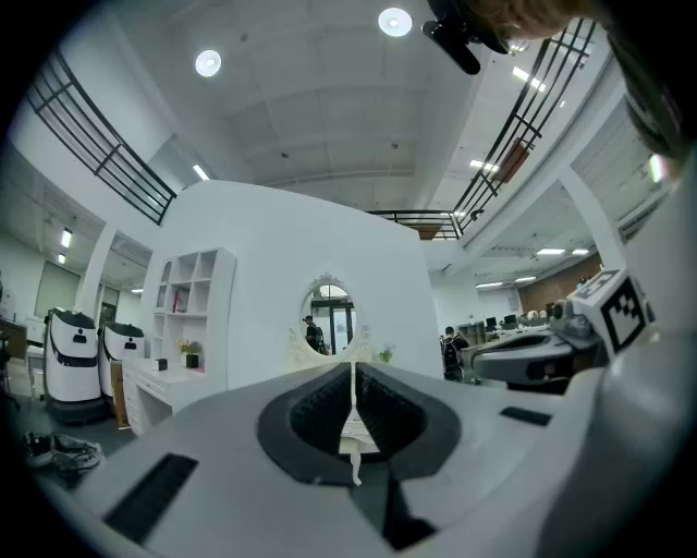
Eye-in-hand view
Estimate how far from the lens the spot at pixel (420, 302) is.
It's about 1.30 meters away.
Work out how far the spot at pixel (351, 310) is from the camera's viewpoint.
It's roughly 1.32 meters from the lens.
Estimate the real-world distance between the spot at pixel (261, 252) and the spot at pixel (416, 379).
1.78 meters or so.
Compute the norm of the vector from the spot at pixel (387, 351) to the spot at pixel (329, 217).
roughly 1.37 meters
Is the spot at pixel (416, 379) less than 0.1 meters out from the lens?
Yes
